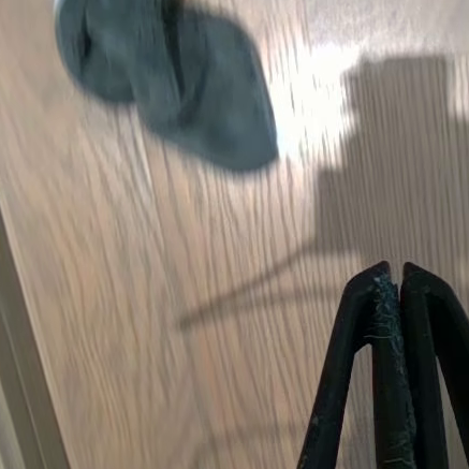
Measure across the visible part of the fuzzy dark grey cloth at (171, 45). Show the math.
Actual size ~ 9.0 cm
Edge pixels: (107, 100), (209, 13)
Apparent size = sqrt((209 - 107)**2 + (100 - 13)**2) = 134 px
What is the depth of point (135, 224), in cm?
51.8
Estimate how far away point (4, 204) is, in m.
0.51
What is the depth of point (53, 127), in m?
0.50
